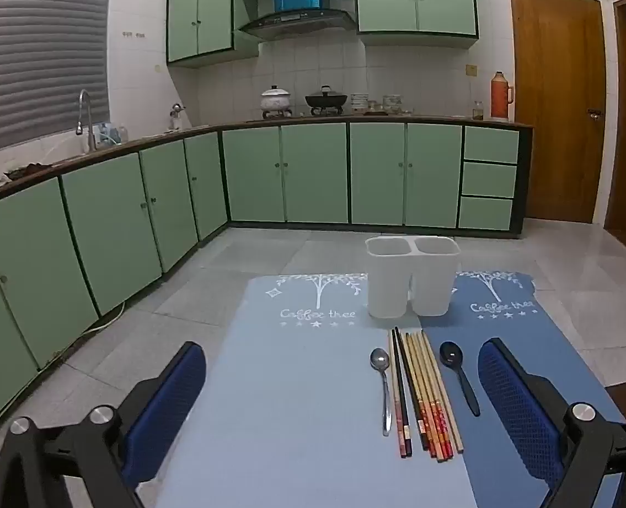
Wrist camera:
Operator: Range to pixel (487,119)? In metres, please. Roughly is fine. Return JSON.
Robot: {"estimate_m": 2.0}
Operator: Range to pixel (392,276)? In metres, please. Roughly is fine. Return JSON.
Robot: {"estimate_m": 0.5}
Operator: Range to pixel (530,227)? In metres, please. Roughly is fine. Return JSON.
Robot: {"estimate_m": 2.2}
